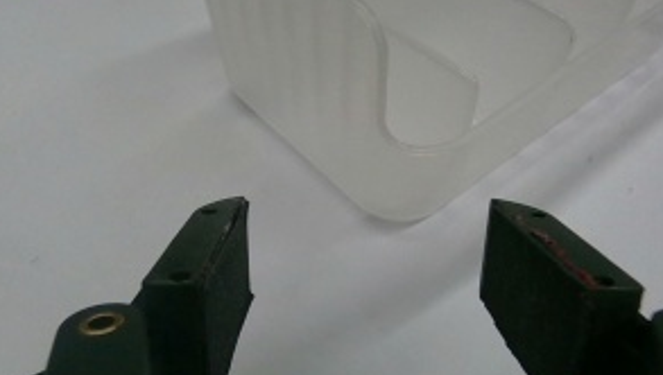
Question: What's the 3D distance the point at [496, 16] to the point at [152, 57]?
Answer: 18.0 cm

Question: Along the viewing direction, how far away is the point at [578, 127]?
Answer: 24.4 cm

Question: which is deeper the point at [641, 206] or the point at [152, 57]
Answer: The point at [152, 57]

Question: Quick one: the point at [166, 39] nearer the lens than the point at [55, 276]? Reply YES or NO.
Answer: NO

Question: How far from the camera would you say the point at [496, 16] is?
Answer: 23.2 cm

Question: i need the depth for the point at [299, 330]
Answer: 16.9 cm

